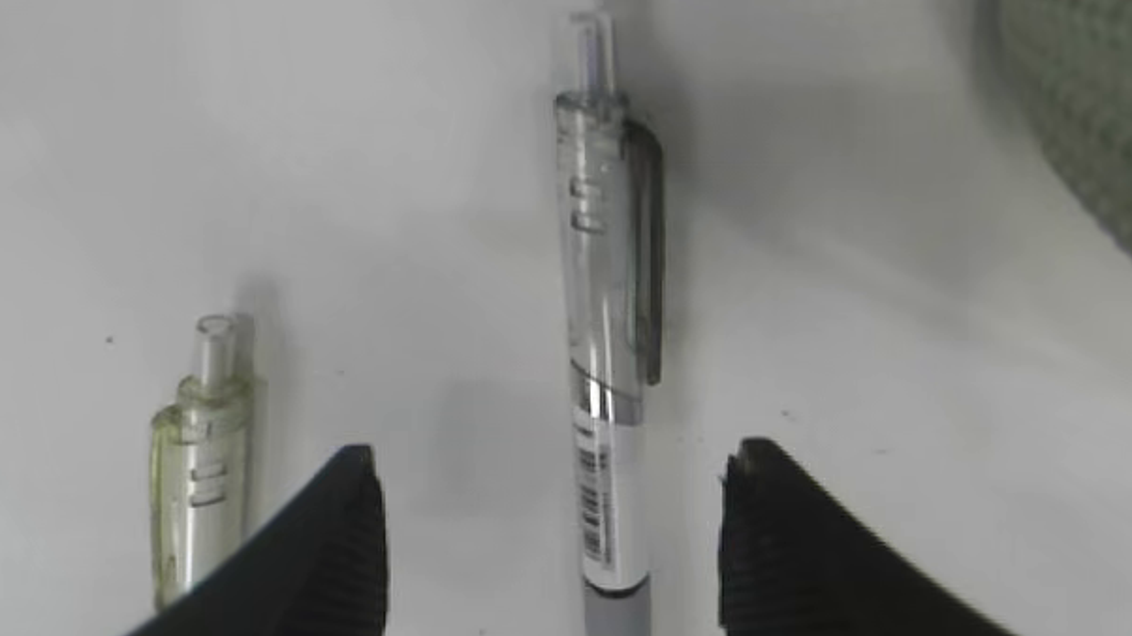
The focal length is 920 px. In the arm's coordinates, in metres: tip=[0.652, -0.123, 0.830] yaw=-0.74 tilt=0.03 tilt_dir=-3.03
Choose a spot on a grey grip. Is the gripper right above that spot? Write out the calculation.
Grey grip: pixel (619, 621)
Spot straight below the gripper: (550, 343)
Offset right in the picture ≈ 0.012 m
Offset up in the picture ≈ -0.047 m
Picture right, in the arm's axes = (cos(yaw), sin(yaw)) = (cos(-0.74), sin(-0.74)) = (0.738, -0.674)
Picture up, in the arm's axes = (-sin(yaw), cos(yaw)) = (0.674, 0.738)
Move = offset right × picture right + offset up × picture up = 0.012 × (0.738, -0.674) + (-0.047) × (0.674, 0.738) = (-0.023, -0.043) m
Goal = tip + move = (0.652, -0.123) + (-0.023, -0.043) = (0.629, -0.166) m
Distance to move = √((-0.023)² + (-0.043)²) = 0.049 m
Lined up (within 0.02 m)? 0.049 ≥ 0.02, so no
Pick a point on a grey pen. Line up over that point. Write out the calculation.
Grey pen: pixel (612, 160)
Spot straight below the gripper: (550, 343)
Offset right in the picture ≈ 0.009 m
Offset up in the picture ≈ 0.033 m
Picture right, in the arm's axes = (cos(yaw), sin(yaw)) = (cos(-0.74), sin(-0.74)) = (0.738, -0.674)
Picture up, in the arm's axes = (-sin(yaw), cos(yaw)) = (0.674, 0.738)
Move = offset right × picture right + offset up × picture up = 0.009 × (0.738, -0.674) + 0.033 × (0.674, 0.738) = (0.029, 0.018) m
Goal = tip + move = (0.652, -0.123) + (0.029, 0.018) = (0.681, -0.105) m
Distance to move = √(0.029² + 0.018²) = 0.034 m
Already lined up (within 0.02 m)? 0.034 ≥ 0.02, so no
